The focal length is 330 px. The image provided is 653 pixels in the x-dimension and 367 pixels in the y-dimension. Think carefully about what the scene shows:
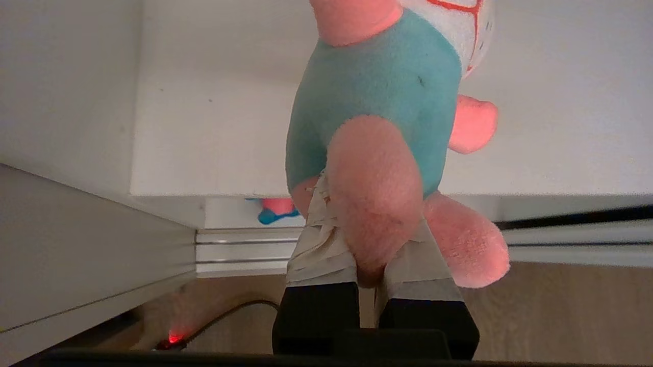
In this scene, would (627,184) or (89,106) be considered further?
(627,184)

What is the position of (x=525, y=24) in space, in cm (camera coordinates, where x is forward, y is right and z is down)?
(43.5, 26.3, -21.8)

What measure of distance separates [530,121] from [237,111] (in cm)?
34.6

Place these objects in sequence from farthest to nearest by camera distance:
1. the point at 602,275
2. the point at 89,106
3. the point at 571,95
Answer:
the point at 602,275 > the point at 571,95 > the point at 89,106

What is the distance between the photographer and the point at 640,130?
43.7 cm

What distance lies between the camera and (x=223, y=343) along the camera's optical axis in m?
0.76

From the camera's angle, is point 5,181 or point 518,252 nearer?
point 5,181

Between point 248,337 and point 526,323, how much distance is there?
771 millimetres

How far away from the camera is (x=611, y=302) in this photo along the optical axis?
1011 millimetres

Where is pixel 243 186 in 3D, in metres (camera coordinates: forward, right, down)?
(0.309, -0.079, -0.002)

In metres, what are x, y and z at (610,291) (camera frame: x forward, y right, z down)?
(1.017, 0.883, 0.322)

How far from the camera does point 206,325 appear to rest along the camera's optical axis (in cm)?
75.9

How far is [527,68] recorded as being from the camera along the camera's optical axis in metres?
0.42

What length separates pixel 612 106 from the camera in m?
0.44

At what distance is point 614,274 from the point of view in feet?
3.40

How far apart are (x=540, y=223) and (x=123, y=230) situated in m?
0.84

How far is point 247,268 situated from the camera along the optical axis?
75.0cm

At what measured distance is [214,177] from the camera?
0.30 meters

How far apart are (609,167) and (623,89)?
12.4 centimetres

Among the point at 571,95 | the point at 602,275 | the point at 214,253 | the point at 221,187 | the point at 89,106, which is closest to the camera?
the point at 89,106

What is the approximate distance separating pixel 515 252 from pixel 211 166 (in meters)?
0.77

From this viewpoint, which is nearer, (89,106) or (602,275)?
(89,106)

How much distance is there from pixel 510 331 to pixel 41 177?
1.08 m
